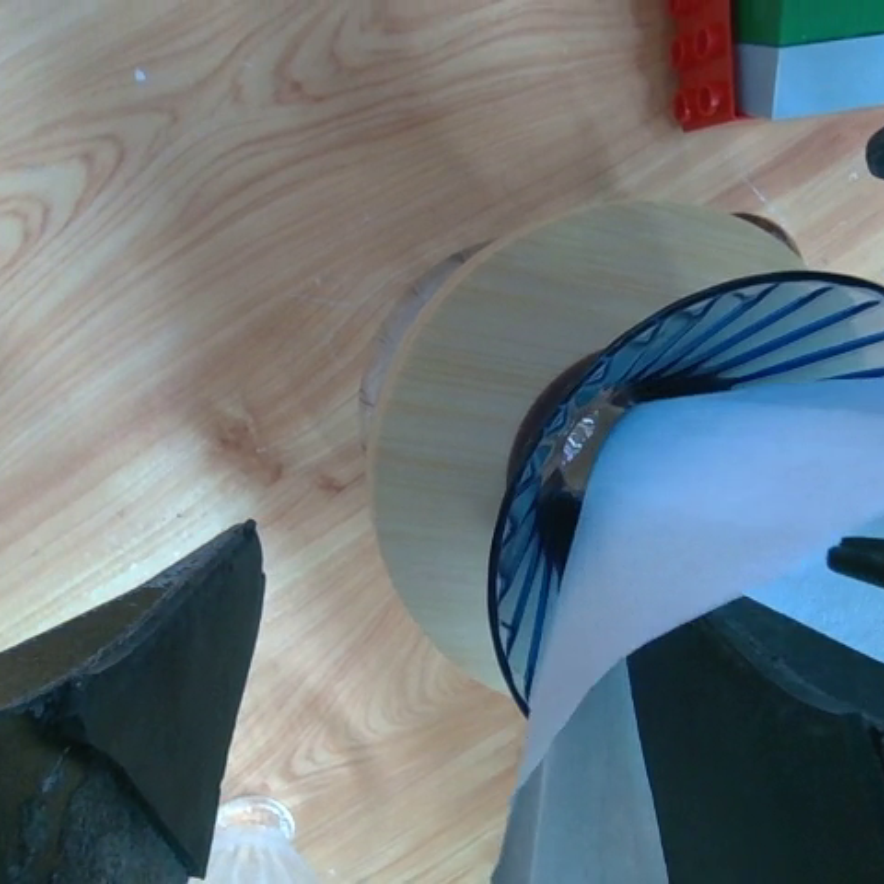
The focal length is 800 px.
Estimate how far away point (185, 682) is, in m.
0.103
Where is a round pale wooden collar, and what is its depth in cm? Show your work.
Location: (555, 290)
Endpoints: (394, 583), (658, 203)
Span in pixels = √((658 − 394)² + (583 − 203)²) = 463 px
Actual span ≈ 9.8 cm
Distance from the camera = focal length × actual span ÷ span in pixels = 800 × 9.8 ÷ 463 = 16.9 cm
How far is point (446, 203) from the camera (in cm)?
26.1
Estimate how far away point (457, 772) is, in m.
0.318
